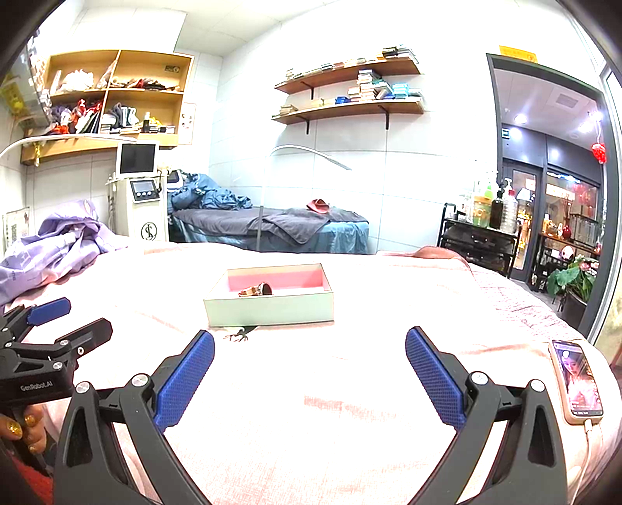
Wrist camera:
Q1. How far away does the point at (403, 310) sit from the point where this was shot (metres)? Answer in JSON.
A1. {"result_m": 0.36}

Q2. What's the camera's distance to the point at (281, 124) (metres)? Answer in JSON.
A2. {"result_m": 1.90}

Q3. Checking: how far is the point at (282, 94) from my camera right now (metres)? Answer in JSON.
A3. {"result_m": 1.83}

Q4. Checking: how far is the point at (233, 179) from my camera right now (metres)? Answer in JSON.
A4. {"result_m": 2.47}

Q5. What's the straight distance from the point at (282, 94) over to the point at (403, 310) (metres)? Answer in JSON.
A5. {"result_m": 2.25}

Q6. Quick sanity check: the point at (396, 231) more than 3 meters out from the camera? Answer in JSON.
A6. {"result": false}

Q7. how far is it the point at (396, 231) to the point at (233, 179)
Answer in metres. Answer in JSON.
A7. {"result_m": 1.89}

